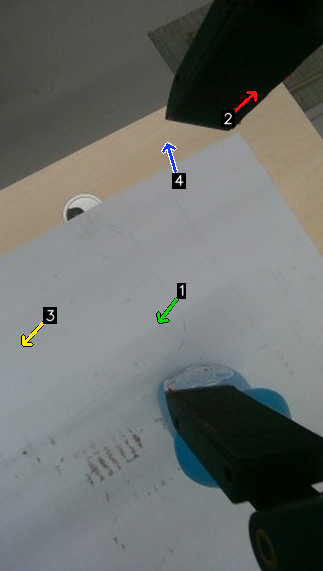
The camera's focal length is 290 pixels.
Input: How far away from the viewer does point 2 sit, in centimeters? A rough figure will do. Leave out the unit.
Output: 8
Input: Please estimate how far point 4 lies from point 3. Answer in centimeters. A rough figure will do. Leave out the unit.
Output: 32
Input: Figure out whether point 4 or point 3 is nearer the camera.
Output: point 3
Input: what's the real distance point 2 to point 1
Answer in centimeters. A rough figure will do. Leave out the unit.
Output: 29
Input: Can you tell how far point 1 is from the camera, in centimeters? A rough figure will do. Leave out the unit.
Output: 35
